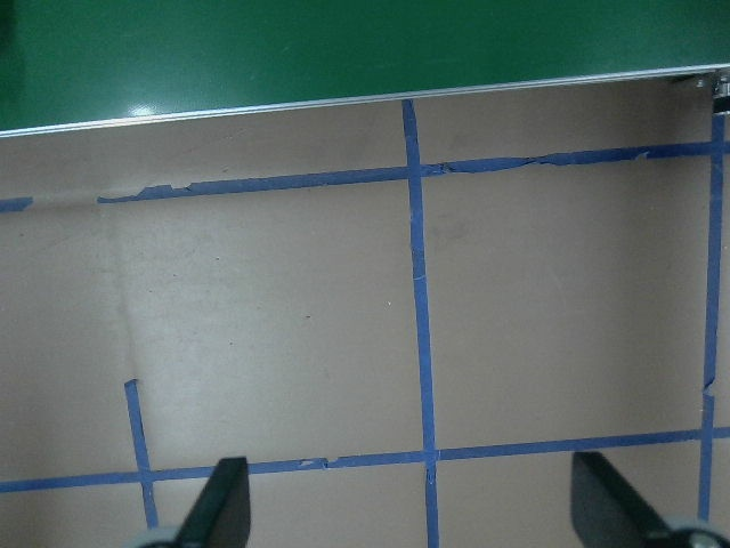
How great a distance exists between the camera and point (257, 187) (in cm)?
41.8

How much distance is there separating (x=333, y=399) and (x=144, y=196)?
0.736ft

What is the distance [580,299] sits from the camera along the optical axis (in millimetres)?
435

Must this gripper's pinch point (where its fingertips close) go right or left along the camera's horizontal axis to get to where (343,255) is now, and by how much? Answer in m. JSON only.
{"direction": "left", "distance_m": 0.031}

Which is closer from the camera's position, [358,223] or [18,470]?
[358,223]

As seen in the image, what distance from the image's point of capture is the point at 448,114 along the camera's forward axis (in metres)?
0.41

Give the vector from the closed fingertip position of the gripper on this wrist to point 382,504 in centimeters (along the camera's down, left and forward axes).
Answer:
(14.4, -0.2, 30.5)

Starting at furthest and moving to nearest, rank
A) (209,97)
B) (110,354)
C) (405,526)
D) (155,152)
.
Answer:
(405,526) → (110,354) → (155,152) → (209,97)

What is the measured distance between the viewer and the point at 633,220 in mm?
423

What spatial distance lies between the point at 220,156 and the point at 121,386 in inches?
8.26

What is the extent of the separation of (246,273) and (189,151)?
10.5 centimetres

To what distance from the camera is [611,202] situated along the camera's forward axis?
42.1cm

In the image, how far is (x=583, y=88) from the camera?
406mm

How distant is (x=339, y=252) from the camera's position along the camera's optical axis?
1.401 ft

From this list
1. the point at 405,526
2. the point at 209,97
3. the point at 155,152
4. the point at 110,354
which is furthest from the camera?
the point at 405,526

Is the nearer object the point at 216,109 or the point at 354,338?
the point at 216,109

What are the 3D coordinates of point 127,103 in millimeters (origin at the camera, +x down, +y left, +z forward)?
(-109, 153, 337)

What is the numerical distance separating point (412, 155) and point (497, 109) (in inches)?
2.92

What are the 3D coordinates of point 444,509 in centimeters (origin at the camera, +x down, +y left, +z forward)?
(20.7, -6.8, 46.7)

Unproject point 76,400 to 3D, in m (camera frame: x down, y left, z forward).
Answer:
(0.107, 0.245, 0.447)

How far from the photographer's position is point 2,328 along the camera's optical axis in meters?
0.44

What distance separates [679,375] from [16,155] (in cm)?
56.6

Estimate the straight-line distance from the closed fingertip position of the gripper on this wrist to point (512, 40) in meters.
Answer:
0.28

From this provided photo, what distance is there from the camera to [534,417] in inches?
17.79

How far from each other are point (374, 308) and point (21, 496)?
1.159ft

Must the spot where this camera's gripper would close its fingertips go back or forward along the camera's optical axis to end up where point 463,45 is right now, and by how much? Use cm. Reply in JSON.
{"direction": "forward", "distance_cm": 17.2}

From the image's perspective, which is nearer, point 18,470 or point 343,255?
point 343,255
